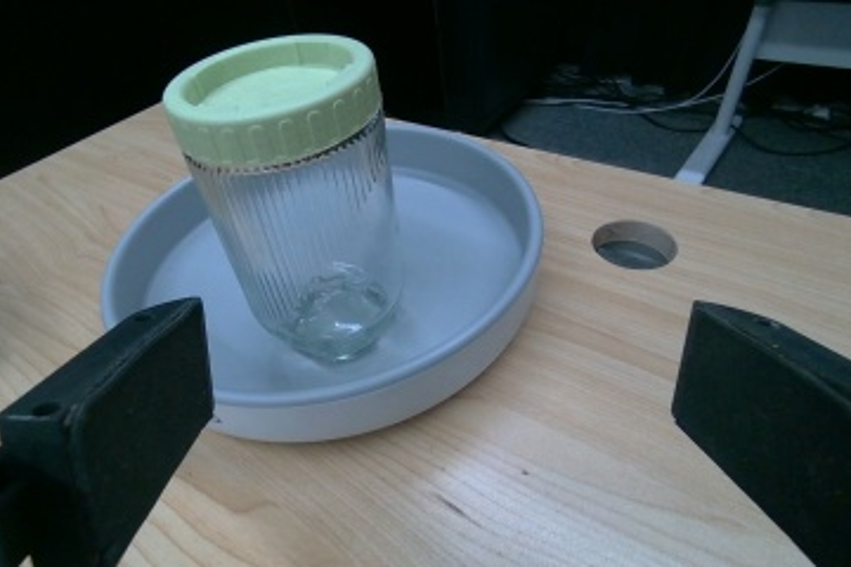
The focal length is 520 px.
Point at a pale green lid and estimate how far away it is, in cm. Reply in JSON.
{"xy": [301, 107], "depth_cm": 16.3}
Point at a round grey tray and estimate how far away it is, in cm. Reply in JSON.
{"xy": [291, 398], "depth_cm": 20.7}
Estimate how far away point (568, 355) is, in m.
0.265
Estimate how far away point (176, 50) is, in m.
0.911
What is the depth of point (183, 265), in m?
0.340
